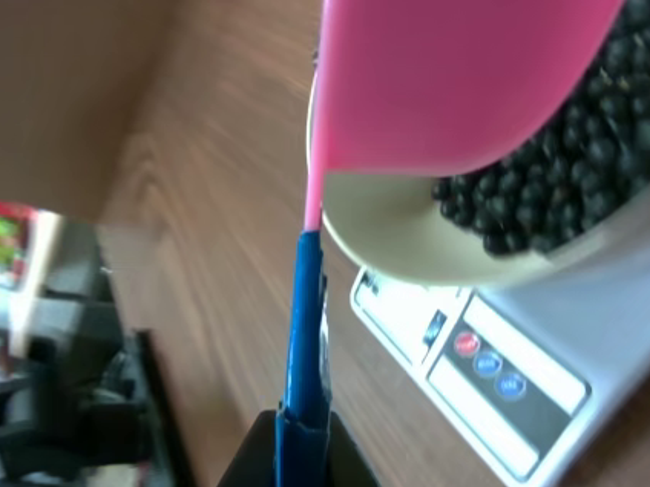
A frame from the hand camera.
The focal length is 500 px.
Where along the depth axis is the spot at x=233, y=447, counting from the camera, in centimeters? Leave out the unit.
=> 41.7
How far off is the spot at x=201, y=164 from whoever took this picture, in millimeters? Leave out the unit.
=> 575
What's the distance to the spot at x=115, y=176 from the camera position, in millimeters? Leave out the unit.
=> 879
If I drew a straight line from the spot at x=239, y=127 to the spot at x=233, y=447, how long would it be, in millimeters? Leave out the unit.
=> 311
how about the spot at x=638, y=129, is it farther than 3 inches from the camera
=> Yes.
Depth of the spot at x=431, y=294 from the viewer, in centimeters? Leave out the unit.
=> 26.1
